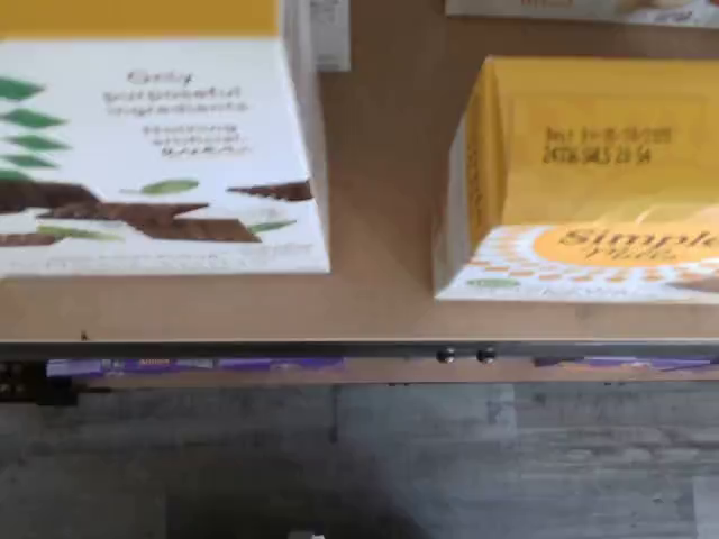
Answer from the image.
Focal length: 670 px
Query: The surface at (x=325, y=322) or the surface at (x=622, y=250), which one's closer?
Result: The surface at (x=622, y=250).
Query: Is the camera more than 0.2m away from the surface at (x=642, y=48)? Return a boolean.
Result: True
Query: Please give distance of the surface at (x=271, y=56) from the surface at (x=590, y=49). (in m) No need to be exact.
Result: 0.25m.
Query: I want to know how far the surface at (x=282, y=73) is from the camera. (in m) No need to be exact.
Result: 0.12m.
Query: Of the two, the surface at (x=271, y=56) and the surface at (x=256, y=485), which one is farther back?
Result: The surface at (x=256, y=485).
